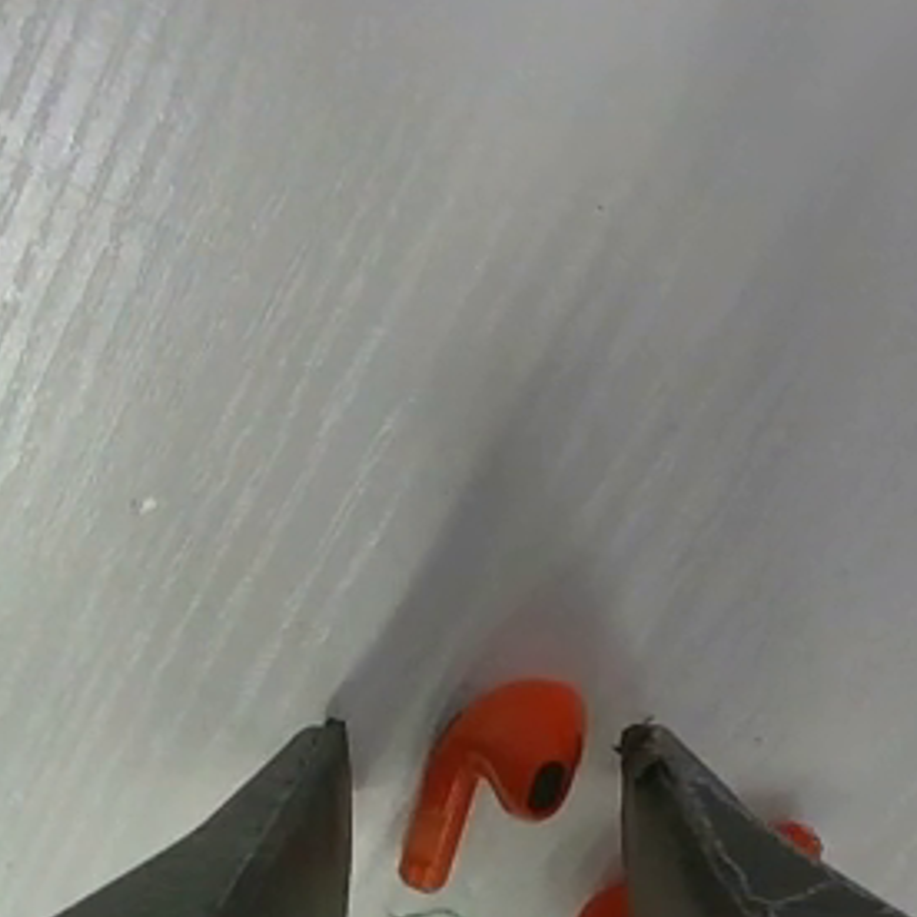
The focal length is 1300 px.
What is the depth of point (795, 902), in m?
0.093
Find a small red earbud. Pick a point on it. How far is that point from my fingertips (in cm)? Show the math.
Where the fingertips would meet: pixel (485, 752), depth ≈ 14.9 cm
Small red earbud: pixel (519, 735), depth ≈ 14.9 cm
Forward = object depth − fingertip depth = 14.9 − 14.9 = 0.0 cm
Right of the fingertips ≈ 0.4 cm
Down from the fingertips ≈ -0.2 cm
Straight-line distance = √(forward² + right² + down²) = √(0.0² + 0.4² + (-0.2)²) = 0.4 cm
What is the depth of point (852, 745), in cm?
15.4
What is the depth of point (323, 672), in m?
0.149
